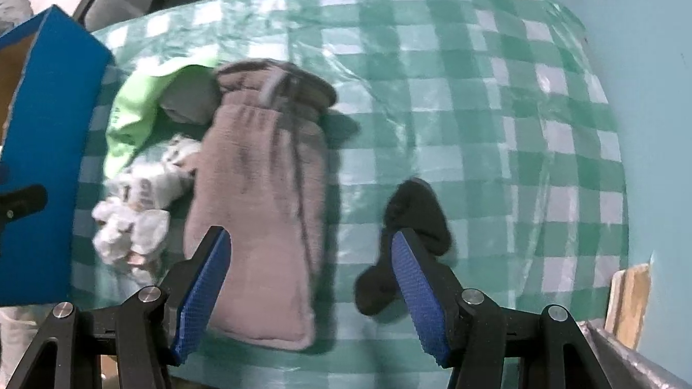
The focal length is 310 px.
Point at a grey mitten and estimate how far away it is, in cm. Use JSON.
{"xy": [262, 202], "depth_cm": 20.8}
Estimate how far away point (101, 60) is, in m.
0.31
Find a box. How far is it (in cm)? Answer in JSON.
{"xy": [51, 152], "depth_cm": 24.0}
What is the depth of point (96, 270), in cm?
25.2
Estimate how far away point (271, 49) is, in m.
0.28
